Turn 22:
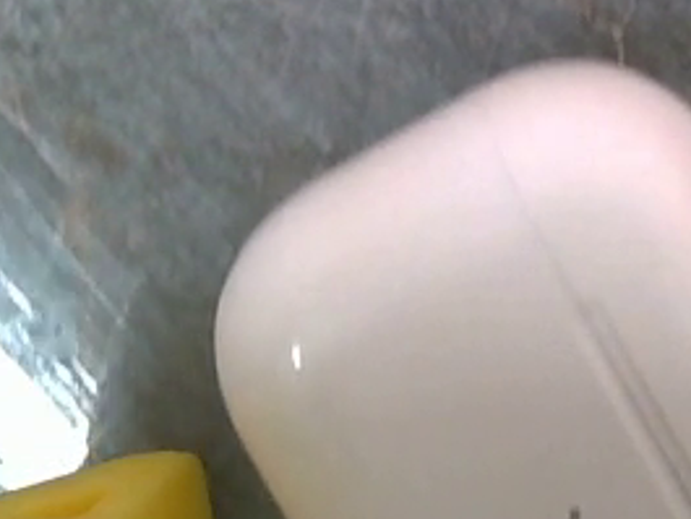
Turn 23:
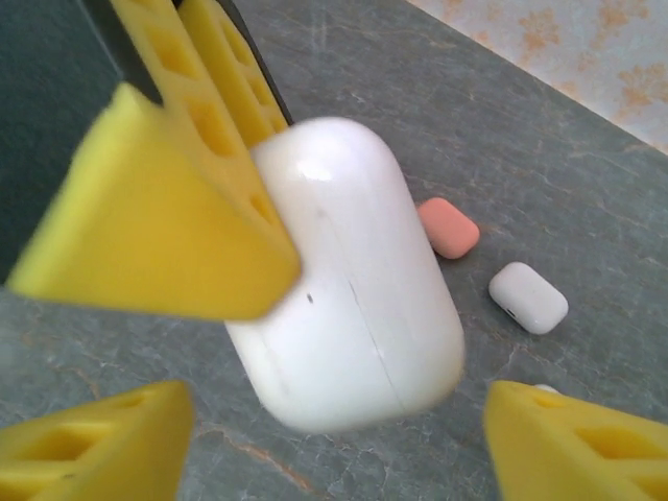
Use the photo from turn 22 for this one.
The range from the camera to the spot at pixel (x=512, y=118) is 72 mm.
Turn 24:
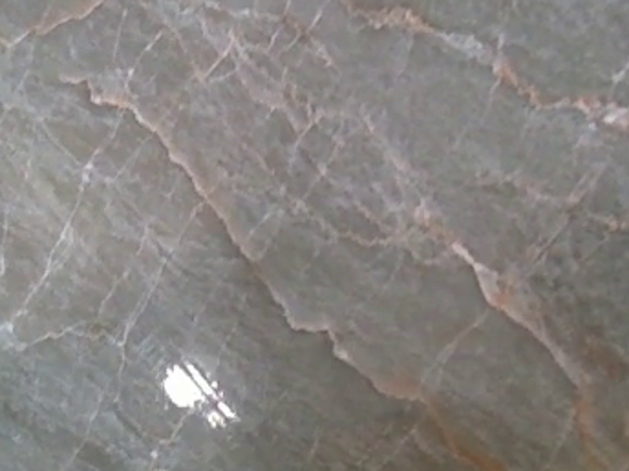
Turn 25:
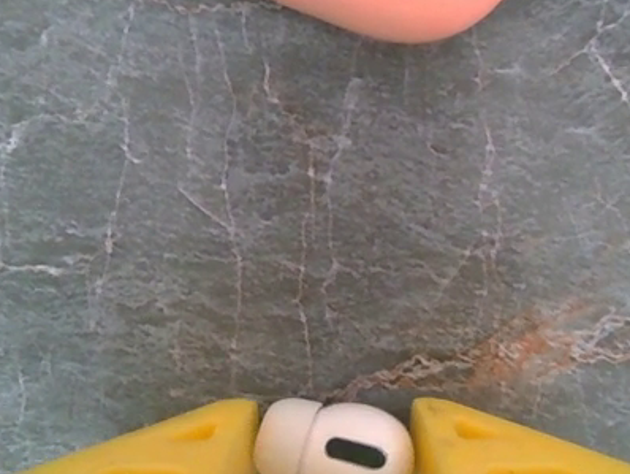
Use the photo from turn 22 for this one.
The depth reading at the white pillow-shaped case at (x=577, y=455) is 73 mm.
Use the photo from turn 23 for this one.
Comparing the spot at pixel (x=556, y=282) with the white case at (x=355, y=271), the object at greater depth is the spot at pixel (x=556, y=282).
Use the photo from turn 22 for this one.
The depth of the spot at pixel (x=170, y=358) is 101 mm.
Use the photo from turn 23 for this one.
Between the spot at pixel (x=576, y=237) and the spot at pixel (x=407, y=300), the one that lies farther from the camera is the spot at pixel (x=576, y=237).
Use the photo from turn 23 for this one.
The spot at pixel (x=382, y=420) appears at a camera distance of 77 mm.
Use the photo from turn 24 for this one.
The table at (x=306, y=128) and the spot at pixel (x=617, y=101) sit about 41 mm from each other.
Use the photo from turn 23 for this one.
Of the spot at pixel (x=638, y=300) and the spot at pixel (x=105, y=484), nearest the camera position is the spot at pixel (x=105, y=484).
